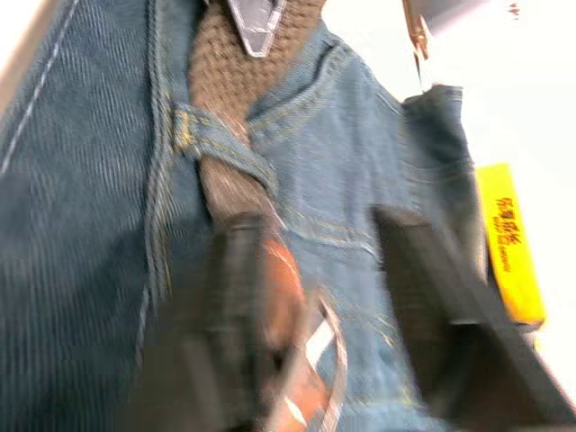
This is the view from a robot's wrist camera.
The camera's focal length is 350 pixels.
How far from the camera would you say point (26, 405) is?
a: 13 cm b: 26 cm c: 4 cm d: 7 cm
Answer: d: 7 cm
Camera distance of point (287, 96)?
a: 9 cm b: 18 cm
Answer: b: 18 cm
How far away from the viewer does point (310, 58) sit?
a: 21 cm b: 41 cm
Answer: a: 21 cm
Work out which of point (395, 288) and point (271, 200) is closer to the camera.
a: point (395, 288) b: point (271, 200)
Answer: a: point (395, 288)
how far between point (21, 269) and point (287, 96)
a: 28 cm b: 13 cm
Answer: b: 13 cm
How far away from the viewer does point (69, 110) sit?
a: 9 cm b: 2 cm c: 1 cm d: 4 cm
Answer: a: 9 cm
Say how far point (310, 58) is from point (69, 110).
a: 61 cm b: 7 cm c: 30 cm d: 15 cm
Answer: d: 15 cm
